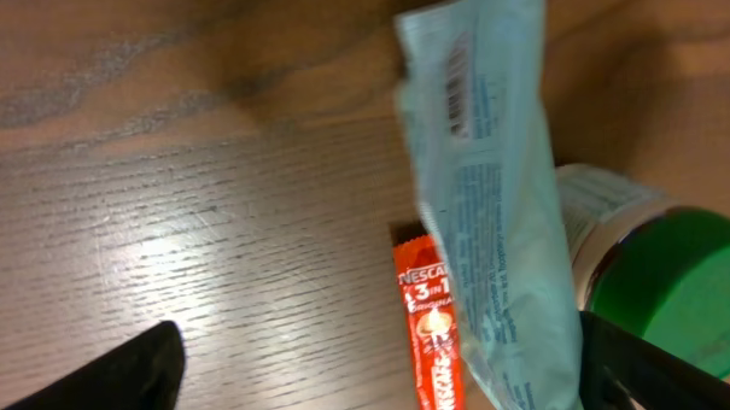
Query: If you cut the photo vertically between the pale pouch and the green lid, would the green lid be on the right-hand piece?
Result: Yes
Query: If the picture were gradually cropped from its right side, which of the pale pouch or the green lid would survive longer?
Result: The pale pouch
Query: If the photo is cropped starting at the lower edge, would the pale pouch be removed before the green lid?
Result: No
